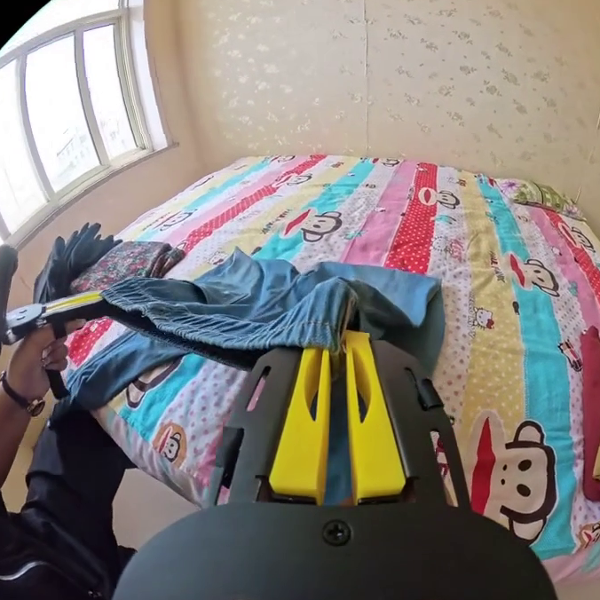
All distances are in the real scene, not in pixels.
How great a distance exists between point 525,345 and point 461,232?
422 millimetres

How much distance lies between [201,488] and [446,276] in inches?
23.70

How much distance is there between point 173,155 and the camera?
1.516 m

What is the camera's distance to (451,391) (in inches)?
11.85

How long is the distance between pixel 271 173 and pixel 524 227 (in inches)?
46.11

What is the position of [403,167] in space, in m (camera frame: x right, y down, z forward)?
(0.504, -0.707, 1.138)

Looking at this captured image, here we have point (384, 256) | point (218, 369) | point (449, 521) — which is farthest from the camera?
point (384, 256)

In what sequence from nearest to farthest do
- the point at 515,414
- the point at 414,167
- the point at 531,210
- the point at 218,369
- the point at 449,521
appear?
the point at 449,521 < the point at 515,414 < the point at 218,369 < the point at 531,210 < the point at 414,167

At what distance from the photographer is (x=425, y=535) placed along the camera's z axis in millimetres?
32

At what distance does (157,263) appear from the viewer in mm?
655

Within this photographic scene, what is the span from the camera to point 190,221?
91.6 centimetres

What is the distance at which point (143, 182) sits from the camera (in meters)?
1.378

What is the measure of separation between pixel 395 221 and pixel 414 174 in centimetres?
56.9

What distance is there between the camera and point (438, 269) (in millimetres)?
509

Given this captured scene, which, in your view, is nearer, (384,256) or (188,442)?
(188,442)

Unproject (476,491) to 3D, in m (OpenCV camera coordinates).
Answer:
(0.208, 0.224, 0.188)

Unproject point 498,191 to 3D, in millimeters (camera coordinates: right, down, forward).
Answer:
(912, -569, 901)

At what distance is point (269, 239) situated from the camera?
27.08 inches

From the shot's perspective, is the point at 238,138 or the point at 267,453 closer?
the point at 267,453

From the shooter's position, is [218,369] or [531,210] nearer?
[218,369]

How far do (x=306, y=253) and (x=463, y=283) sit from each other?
378mm

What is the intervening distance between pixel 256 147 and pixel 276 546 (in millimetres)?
1897

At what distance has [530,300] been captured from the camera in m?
0.406
